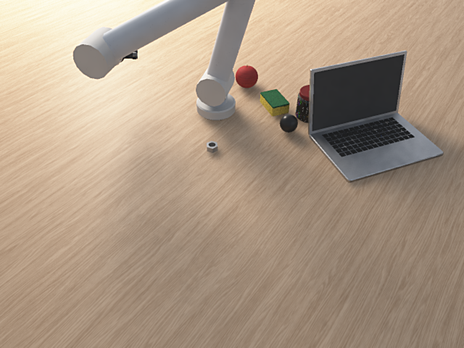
> Who is nearer to the camera, the laptop near column 364, row 117 or point column 454, row 240?
point column 454, row 240
> how far is the laptop near column 364, row 117 from the sponge near column 274, row 102 in real life
(in centimetres) Number only.
29
> Which of the ball near column 288, row 123 and point column 132, row 217 is the camera farther from?
ball near column 288, row 123
> what is distance of the sponge near column 274, row 102 to the camera
(in centimetres) Number only.
138
> How far back from the lens is point column 251, row 72 (centimetres)? Number only.
146
> What distance separates the ball near column 288, row 123 from point column 375, row 175 (centimetres)? Number only.
30
> the depth at point column 351, row 127 (centimetres)? Number only.
133
> how far is it point column 351, row 127 to point column 251, row 72
(in centimetres) Number only.
40
